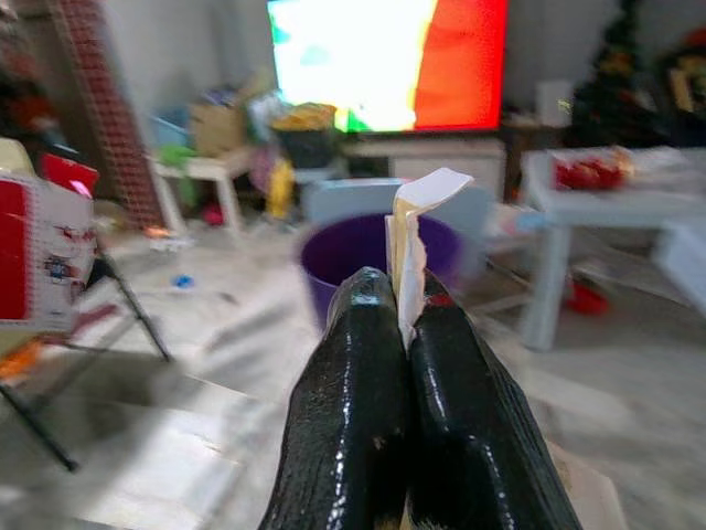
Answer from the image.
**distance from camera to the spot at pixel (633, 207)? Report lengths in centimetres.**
109.3 centimetres.

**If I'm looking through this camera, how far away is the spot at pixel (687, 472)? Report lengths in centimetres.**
95.2 centimetres.

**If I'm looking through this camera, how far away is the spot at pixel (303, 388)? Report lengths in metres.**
0.062 metres.

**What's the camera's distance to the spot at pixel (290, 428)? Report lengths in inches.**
2.4 inches.

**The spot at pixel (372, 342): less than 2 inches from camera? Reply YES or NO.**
NO.

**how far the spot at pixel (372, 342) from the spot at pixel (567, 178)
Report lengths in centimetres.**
128.4 centimetres.

